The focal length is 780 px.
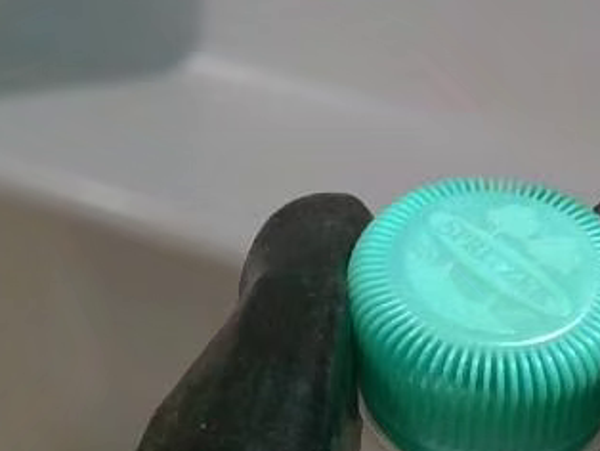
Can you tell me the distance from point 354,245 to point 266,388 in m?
0.024

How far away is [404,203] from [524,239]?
0.048ft

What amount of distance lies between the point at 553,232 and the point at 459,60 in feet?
0.423

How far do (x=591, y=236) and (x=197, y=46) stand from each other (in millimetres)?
165

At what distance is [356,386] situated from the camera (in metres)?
0.076

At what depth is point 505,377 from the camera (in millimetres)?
68

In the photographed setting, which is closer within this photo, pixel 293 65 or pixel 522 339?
pixel 522 339

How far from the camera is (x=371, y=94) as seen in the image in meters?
0.212

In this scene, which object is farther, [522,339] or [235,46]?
[235,46]

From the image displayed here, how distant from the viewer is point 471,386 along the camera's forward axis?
0.069 m

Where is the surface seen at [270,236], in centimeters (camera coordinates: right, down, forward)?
(-0.3, 0.1, 8.7)

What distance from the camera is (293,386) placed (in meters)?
0.064

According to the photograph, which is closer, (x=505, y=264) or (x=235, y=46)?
(x=505, y=264)

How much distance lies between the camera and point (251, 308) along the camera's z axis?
0.074 metres

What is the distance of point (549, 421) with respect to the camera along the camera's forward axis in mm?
70

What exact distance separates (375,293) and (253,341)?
0.013 metres

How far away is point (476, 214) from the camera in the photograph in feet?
0.266

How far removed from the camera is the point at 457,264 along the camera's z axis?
76 mm

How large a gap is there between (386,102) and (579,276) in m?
0.144

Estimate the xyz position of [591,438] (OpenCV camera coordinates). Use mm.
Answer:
(29, 21, 74)

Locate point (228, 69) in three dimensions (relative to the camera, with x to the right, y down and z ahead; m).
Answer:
(-0.020, -0.045, 0.222)
